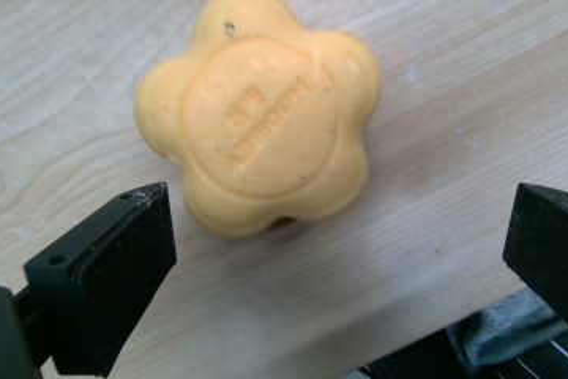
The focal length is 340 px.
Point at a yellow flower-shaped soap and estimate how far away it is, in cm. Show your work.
Position in the image: (254, 106)
Opposite edges: (136, 118), (368, 118)
Size in pixels = 368 - 136 = 232 px
Actual size: about 5.9 cm
Distance from the camera = focal length * actual size / size in pixels = 340 * 5.9 / 232 = 8.6 cm
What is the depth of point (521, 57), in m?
0.113
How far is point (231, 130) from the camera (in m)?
0.083
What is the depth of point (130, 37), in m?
0.109
